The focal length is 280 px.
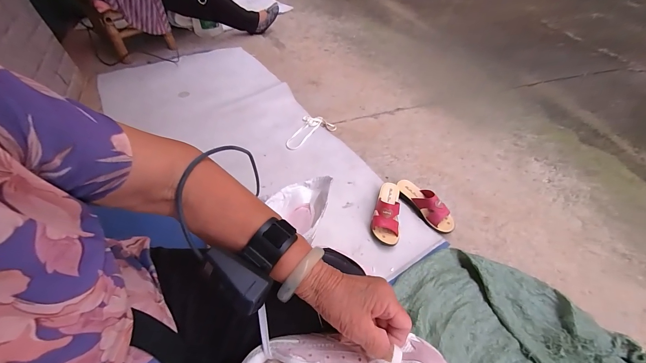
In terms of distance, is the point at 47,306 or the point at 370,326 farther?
the point at 370,326

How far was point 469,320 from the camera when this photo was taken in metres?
0.72

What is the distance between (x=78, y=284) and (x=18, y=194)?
6.9 cm

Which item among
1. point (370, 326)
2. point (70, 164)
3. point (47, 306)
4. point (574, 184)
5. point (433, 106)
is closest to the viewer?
point (47, 306)

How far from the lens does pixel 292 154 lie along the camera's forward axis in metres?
1.10

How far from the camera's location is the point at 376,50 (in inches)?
68.00

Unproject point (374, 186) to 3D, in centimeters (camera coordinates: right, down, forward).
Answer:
(18.7, 2.0, 99.2)

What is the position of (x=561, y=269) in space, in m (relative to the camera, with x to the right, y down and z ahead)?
(0.726, 0.269, 0.841)

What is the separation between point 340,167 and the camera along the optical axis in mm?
1057

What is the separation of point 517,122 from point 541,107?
233 millimetres

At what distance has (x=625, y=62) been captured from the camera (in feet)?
5.86

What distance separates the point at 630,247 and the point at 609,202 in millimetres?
191

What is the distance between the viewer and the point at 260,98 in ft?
4.42

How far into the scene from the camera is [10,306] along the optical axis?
159 millimetres

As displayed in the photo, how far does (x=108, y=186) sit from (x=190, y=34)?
5.902 ft

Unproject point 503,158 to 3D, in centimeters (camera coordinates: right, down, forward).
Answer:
(75.2, -9.6, 115.0)

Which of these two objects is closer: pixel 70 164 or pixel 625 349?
pixel 70 164

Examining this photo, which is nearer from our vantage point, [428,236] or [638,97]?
[428,236]

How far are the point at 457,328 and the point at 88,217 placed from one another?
0.80 m

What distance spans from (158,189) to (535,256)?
3.443 ft

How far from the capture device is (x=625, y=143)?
1.25m

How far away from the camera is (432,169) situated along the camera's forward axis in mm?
1089

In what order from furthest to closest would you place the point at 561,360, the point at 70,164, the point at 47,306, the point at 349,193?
1. the point at 349,193
2. the point at 561,360
3. the point at 70,164
4. the point at 47,306
